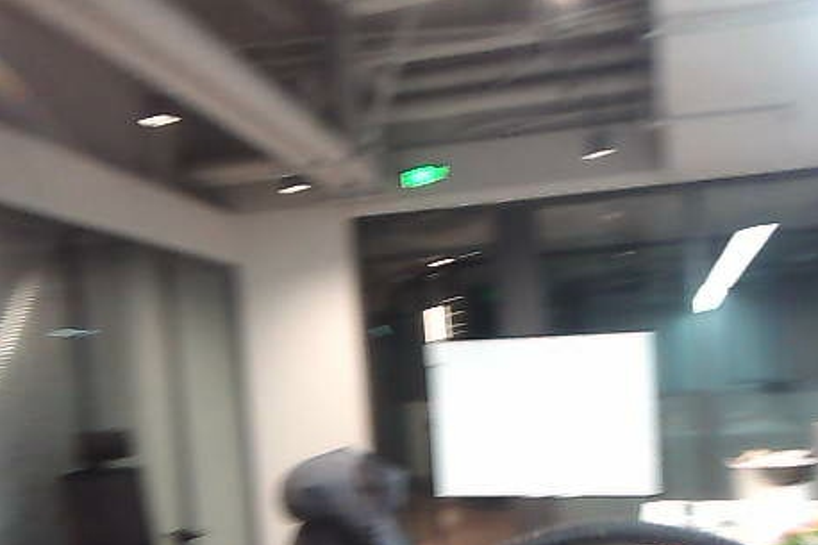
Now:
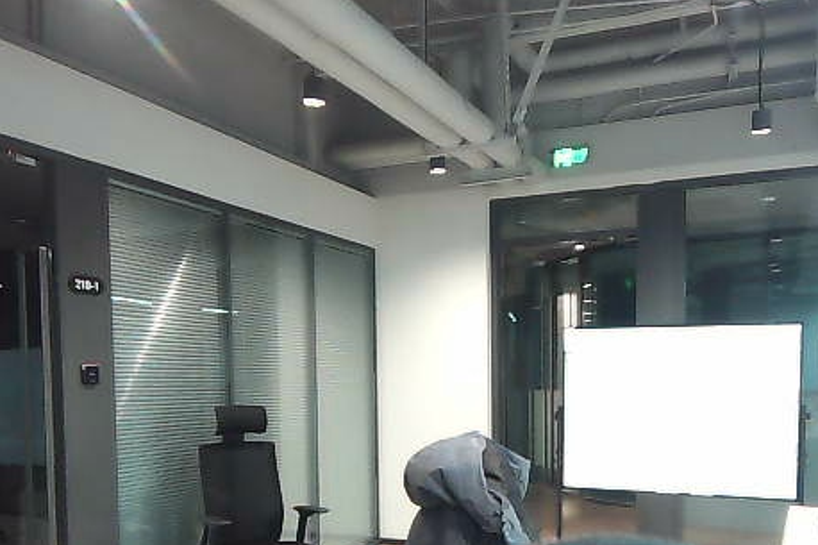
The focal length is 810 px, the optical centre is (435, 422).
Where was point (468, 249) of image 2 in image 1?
[331, 265]
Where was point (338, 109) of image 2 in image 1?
[190, 125]
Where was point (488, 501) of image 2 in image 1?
[364, 514]
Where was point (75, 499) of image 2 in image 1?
out of view
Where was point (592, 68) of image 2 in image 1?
[444, 90]
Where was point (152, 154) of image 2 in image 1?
out of view
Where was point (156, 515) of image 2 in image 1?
out of view
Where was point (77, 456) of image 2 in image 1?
out of view
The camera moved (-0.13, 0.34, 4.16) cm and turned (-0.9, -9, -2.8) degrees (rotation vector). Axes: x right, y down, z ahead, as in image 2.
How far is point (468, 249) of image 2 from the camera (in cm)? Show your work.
Same point in image 1: (331, 265)
Lens distortion: small
With the camera's turn undone = (331, 265) rotated by (0.9, 9, 2.8) degrees = (467, 251)
Disparity in y = 251 - 249 = 2 px, too small to triangulate
Depth: about 482.7 cm
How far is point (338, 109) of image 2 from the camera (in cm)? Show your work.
Same point in image 1: (190, 125)
Lens distortion: small
With the camera's turn undone = (190, 125) rotated by (0.9, 9, 2.8) degrees = (337, 112)
Disparity in y = 112 - 109 = 3 px, too small to triangulate
Depth: about 434.4 cm
